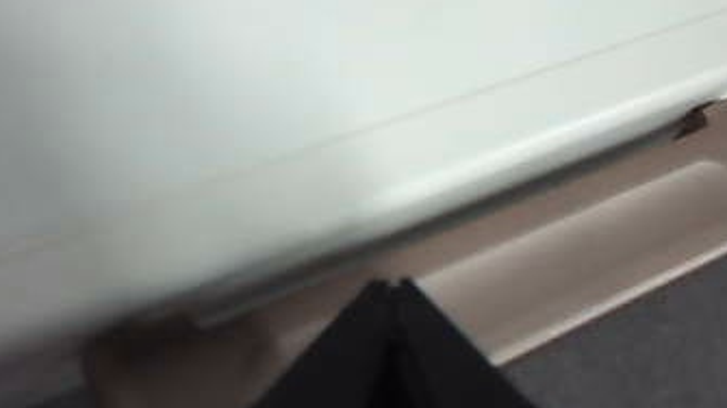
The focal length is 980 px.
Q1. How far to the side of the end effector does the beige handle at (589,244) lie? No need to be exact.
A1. That's 3 cm to the right.

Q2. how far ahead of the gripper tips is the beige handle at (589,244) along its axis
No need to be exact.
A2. It's 5 cm.

